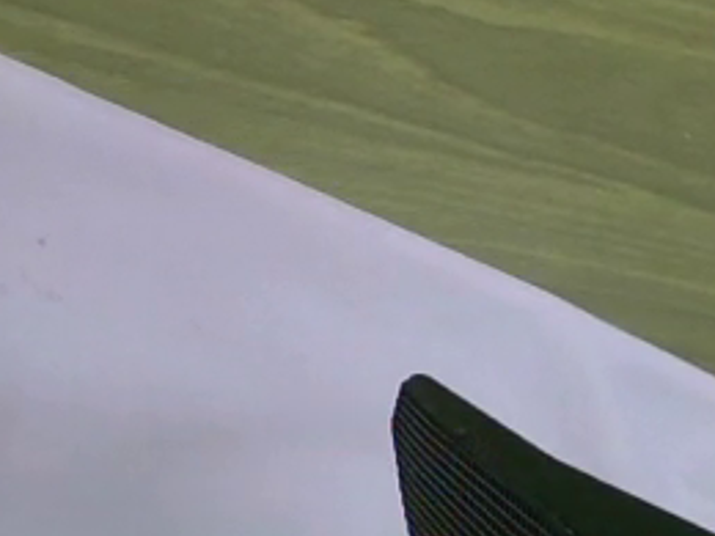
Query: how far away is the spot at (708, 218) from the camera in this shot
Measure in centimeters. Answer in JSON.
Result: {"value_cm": 35.7}
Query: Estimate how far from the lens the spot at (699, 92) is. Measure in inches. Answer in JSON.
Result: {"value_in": 14.2}
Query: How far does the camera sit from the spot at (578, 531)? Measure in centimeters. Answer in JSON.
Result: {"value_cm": 9.4}
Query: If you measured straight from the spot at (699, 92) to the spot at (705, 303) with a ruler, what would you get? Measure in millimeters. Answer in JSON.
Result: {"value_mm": 67}
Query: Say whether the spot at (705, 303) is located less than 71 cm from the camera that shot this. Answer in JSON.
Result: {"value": true}
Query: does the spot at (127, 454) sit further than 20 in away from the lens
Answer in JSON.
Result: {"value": false}
